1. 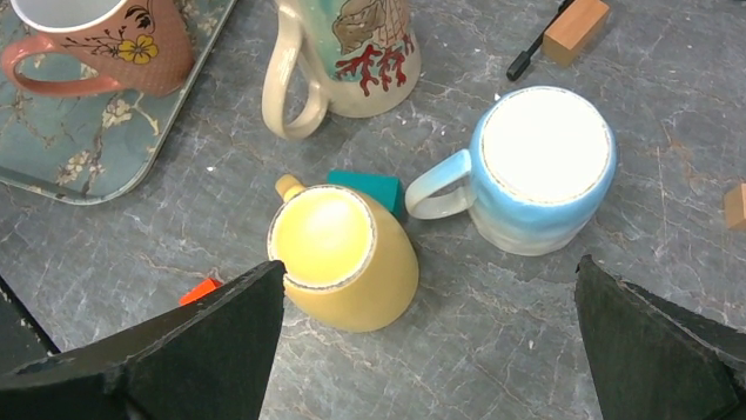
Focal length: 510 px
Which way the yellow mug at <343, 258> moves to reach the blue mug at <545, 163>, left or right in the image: right.
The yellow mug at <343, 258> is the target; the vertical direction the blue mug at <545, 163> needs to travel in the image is down.
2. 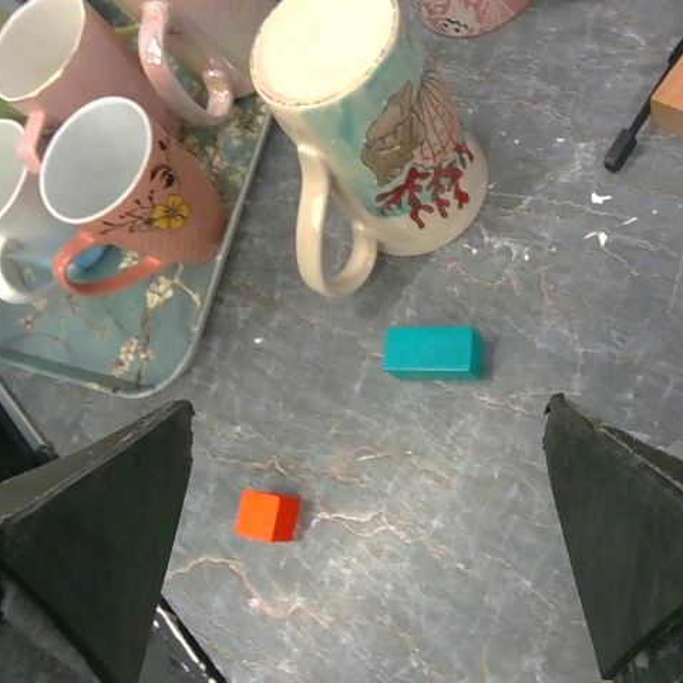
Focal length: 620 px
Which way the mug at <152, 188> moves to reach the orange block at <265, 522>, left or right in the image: right.
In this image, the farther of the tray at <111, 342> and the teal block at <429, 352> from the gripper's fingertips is the tray.
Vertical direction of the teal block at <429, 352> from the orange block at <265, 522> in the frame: up
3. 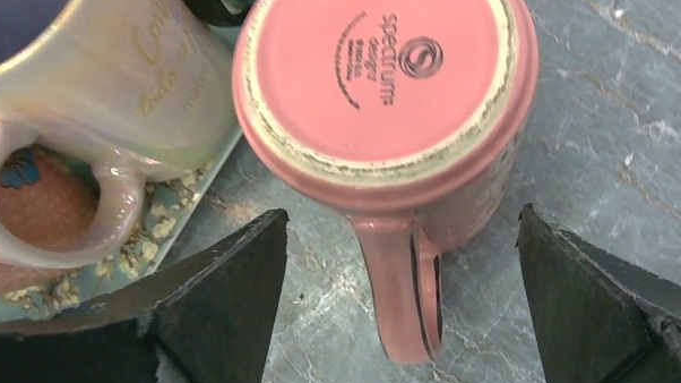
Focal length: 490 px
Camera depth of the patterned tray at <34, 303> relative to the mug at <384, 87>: farther.
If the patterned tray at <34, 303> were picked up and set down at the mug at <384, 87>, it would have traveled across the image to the right.
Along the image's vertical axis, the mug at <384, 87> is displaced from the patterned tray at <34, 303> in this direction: up.
